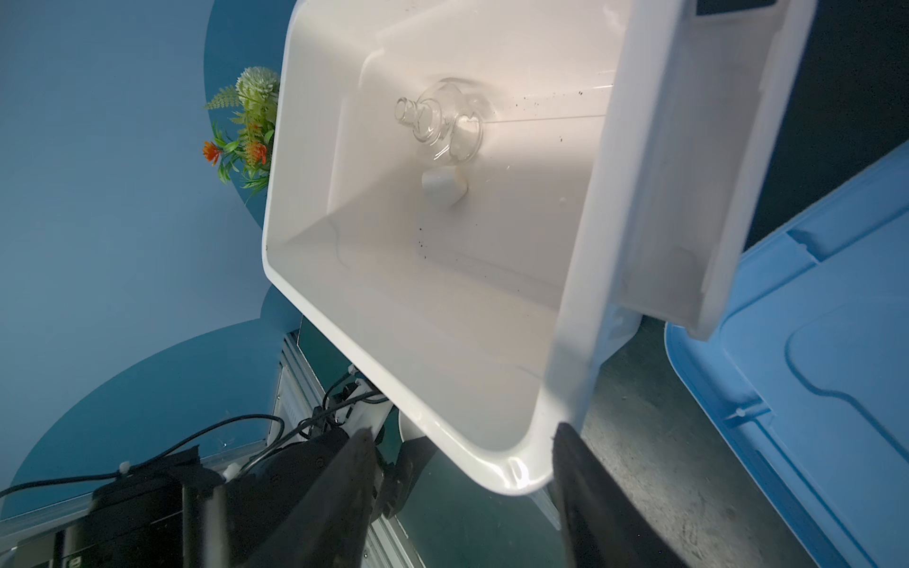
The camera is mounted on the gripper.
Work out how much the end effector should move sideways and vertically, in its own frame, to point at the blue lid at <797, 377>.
right by 0.192 metres / down by 0.047 metres
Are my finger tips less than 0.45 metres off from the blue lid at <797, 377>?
yes
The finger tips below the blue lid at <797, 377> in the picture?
yes
